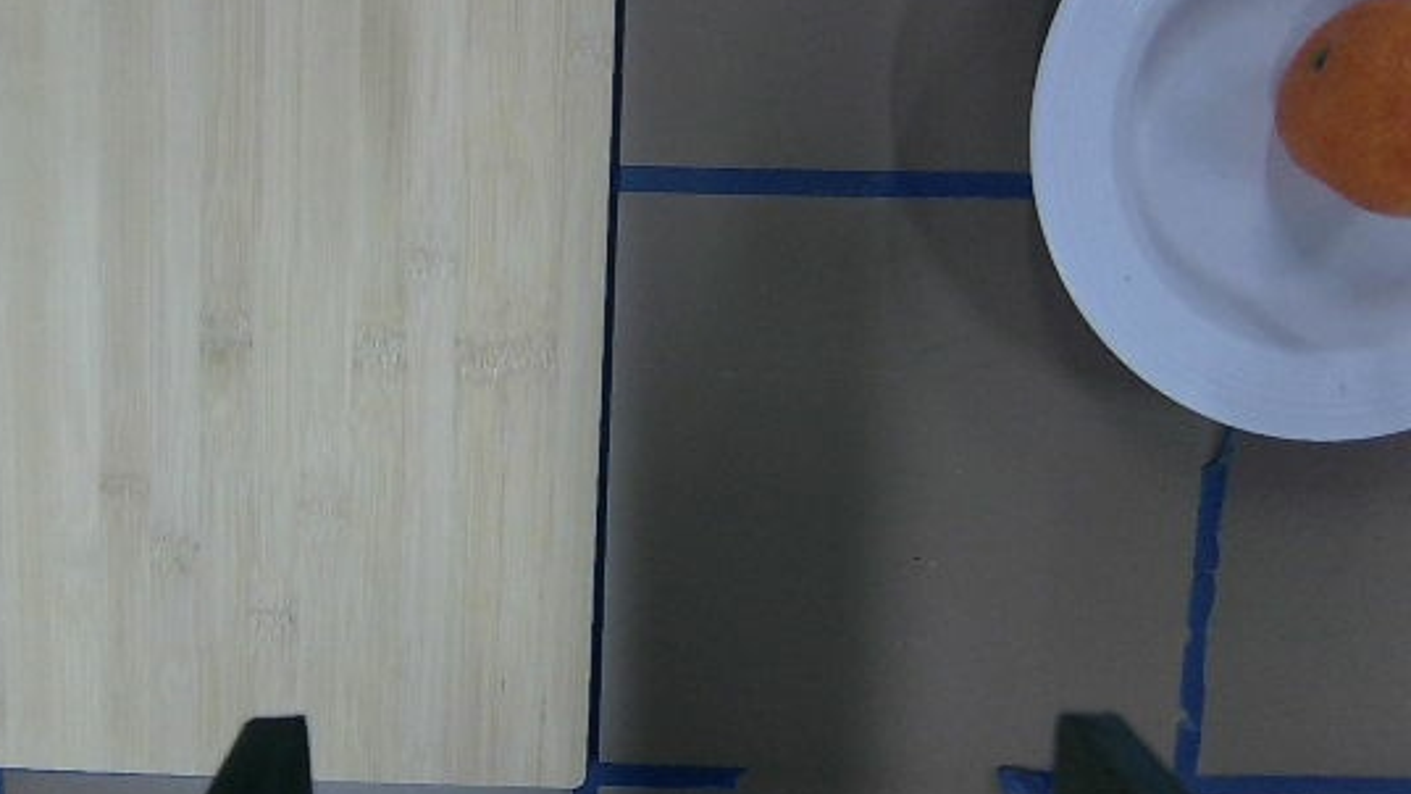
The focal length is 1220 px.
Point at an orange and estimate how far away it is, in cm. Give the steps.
Position in the image: (1343, 95)
Edges: (1343, 11), (1343, 195)
Span in pixels = 195 - 11 = 184 px
Physical span ~ 6.5 cm
Depth = focal length * physical span / span in pixels = 1220 * 6.5 / 184 = 43.1 cm
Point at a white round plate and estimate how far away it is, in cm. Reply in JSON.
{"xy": [1233, 280], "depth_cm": 45.2}
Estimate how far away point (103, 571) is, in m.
0.46
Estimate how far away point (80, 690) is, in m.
0.47
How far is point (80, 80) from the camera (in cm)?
43.3
